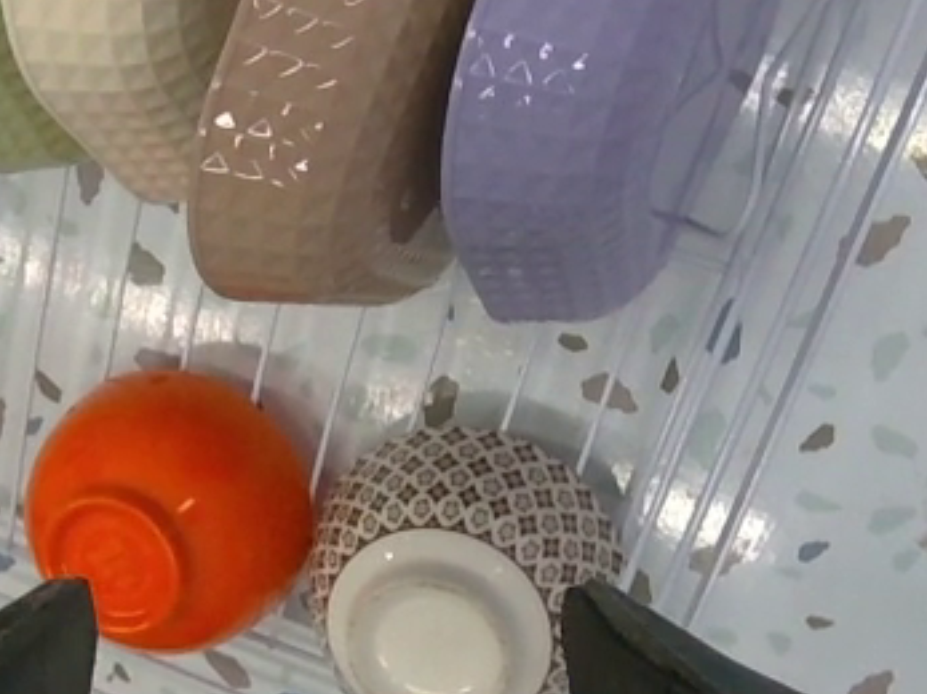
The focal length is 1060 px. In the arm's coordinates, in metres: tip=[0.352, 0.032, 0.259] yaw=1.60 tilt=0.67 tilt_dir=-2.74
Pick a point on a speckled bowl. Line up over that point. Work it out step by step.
Speckled bowl: pixel (482, 484)
Going straight down, the gripper lands at: (522, 349)
Gap right in the image ≈ -0.005 m
Gap up in the image ≈ -0.036 m
Image right, in the arm's axes = (cos(yaw), sin(yaw)) = (cos(1.60), sin(1.60)) = (-0.029, 1.000)
Image up, in the arm's axes = (-sin(yaw), cos(yaw)) = (-1.000, -0.029)
Move = gap right * image right + gap up * image up = -0.005 * (-0.029, 1.000) + (-0.036) * (-1.000, -0.029) = (0.036, -0.004) m
Goal = tip + move = (0.352, 0.032) + (0.036, -0.004) = (0.388, 0.028) m
Length of the move = sqrt(0.036^2 + (-0.004)^2) = 0.036 m
Already lined up (within 0.02 m)? 0.036 >= 0.02, so no
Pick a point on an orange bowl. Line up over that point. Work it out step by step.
Orange bowl: pixel (166, 489)
Going straight down, the gripper lands at: (522, 349)
Gap right in the image ≈ -0.109 m
Gap up in the image ≈ -0.042 m
Image right, in the arm's axes = (cos(yaw), sin(yaw)) = (cos(1.60), sin(1.60)) = (-0.029, 1.000)
Image up, in the arm's axes = (-sin(yaw), cos(yaw)) = (-1.000, -0.029)
Move = gap right * image right + gap up * image up = -0.109 * (-0.029, 1.000) + (-0.042) * (-1.000, -0.029) = (0.045, -0.108) m
Goal = tip + move = (0.352, 0.032) + (0.045, -0.108) = (0.397, -0.076) m
Length of the move = sqrt(0.045^2 + (-0.108)^2) = 0.117 m
Already lined up (within 0.02 m)? 0.117 >= 0.02, so no
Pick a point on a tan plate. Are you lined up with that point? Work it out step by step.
Tan plate: pixel (321, 124)
Going straight down, the gripper lands at: (522, 349)
Gap right in the image ≈ -0.026 m
Gap up in the image ≈ 0.069 m
Image right, in the arm's axes = (cos(yaw), sin(yaw)) = (cos(1.60), sin(1.60)) = (-0.029, 1.000)
Image up, in the arm's axes = (-sin(yaw), cos(yaw)) = (-1.000, -0.029)
Move = gap right * image right + gap up * image up = -0.026 * (-0.029, 1.000) + 0.069 * (-1.000, -0.029) = (-0.068, -0.028) m
Goal = tip + move = (0.352, 0.032) + (-0.068, -0.028) = (0.284, 0.004) m
Length of the move = sqrt((-0.068)^2 + (-0.028)^2) = 0.074 m
Lined up (within 0.02 m)? 0.074 >= 0.02, so no
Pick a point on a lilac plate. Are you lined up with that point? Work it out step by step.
Lilac plate: pixel (618, 30)
Going straight down, the gripper lands at: (522, 349)
Gap right in the image ≈ 0.033 m
Gap up in the image ≈ 0.086 m
Image right, in the arm's axes = (cos(yaw), sin(yaw)) = (cos(1.60), sin(1.60)) = (-0.029, 1.000)
Image up, in the arm's axes = (-sin(yaw), cos(yaw)) = (-1.000, -0.029)
Move = gap right * image right + gap up * image up = 0.033 * (-0.029, 1.000) + 0.086 * (-1.000, -0.029) = (-0.087, 0.031) m
Goal = tip + move = (0.352, 0.032) + (-0.087, 0.031) = (0.265, 0.063) m
Length of the move = sqrt((-0.087)^2 + 0.031^2) = 0.092 m
Lined up (within 0.02 m)? 0.092 >= 0.02, so no
